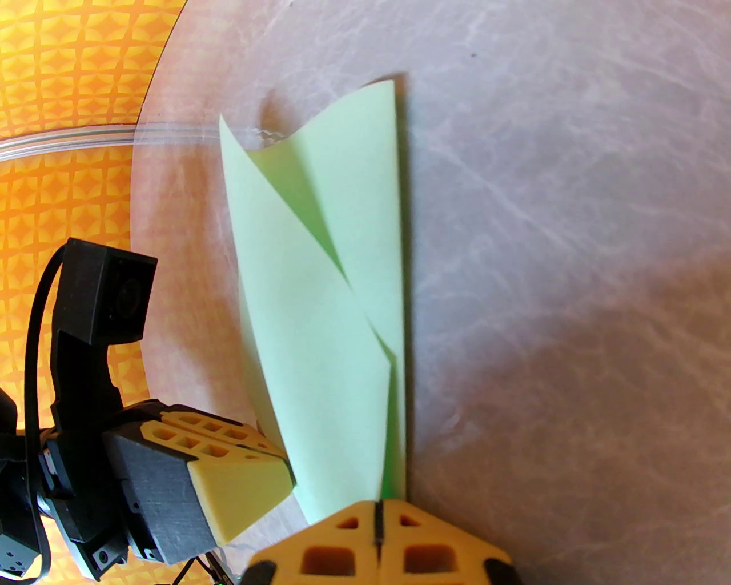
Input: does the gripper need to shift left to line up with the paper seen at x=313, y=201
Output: Yes.
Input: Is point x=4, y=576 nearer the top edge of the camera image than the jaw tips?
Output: No.
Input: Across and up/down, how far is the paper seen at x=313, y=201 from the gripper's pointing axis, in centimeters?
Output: You'd move 1.8 centimeters to the left and 6.6 centimeters up.
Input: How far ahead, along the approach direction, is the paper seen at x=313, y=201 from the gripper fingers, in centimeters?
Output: 4.5 centimeters more.
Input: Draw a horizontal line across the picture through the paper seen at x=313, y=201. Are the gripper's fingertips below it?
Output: Yes.
